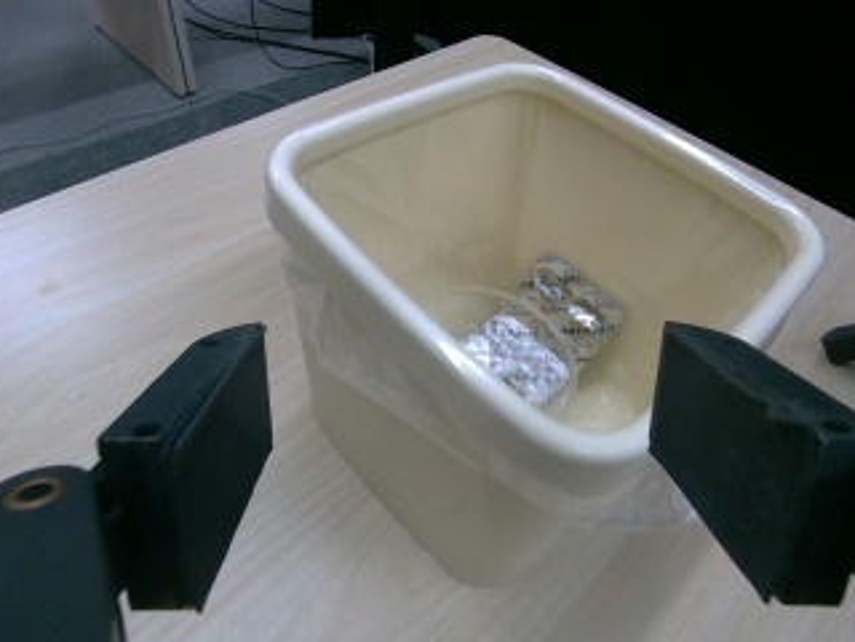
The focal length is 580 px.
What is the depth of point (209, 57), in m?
1.793
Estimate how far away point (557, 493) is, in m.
0.158
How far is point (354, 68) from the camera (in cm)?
181.6
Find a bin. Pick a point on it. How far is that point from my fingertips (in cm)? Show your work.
Where the fingertips would meet: at (472, 354), depth ≈ 11.2 cm
Bin: at (495, 167), depth ≈ 29.0 cm
Forward = object depth - fingertip depth = 29.0 - 11.2 = 17.8 cm
Right of the fingertips ≈ 2.9 cm
Down from the fingertips ≈ -8.3 cm
Distance = sqrt(forward^2 + right^2 + down^2) = sqrt(17.8^2 + 2.9^2 + (-8.3)^2) = 19.9 cm
